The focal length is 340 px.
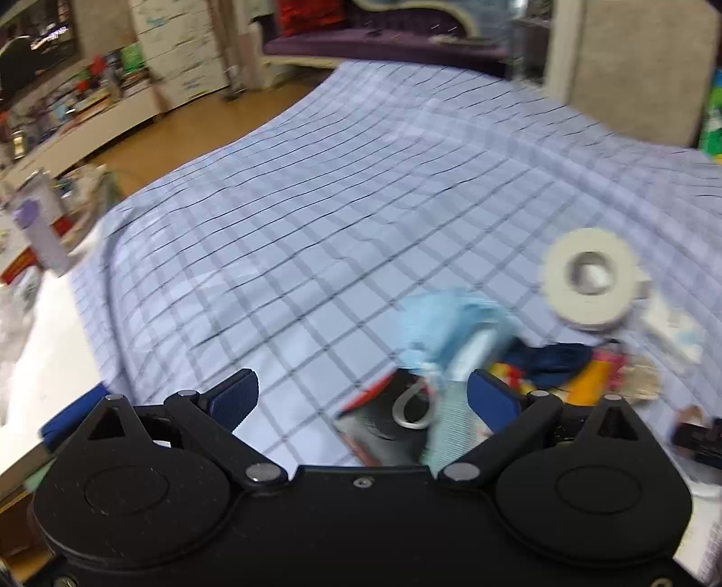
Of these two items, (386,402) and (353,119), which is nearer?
(386,402)

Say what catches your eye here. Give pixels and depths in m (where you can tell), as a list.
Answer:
- cluttered table (40,235)
- light blue face mask (446,324): 0.219 m
- white foam tape roll (587,275): 0.247 m

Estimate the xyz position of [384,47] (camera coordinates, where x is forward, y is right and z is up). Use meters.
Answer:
(1.181, 0.086, 1.083)

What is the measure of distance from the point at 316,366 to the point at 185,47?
2671mm

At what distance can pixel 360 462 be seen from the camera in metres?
0.208

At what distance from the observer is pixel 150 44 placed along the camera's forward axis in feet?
4.992

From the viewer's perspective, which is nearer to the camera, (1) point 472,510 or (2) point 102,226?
(1) point 472,510

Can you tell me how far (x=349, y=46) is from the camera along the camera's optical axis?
1.289m

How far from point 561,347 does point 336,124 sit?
0.612 meters

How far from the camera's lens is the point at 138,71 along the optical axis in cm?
159.0

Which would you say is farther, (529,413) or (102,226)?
(102,226)

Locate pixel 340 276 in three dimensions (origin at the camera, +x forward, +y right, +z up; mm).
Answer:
(311, -23, 18)

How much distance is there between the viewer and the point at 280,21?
1504 mm

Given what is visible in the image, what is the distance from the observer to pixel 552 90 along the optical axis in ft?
2.100

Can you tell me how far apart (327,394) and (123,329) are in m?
0.271

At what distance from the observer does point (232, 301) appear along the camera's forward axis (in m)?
0.304

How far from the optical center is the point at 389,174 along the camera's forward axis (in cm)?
45.2

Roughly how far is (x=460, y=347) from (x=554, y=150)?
1.155 ft
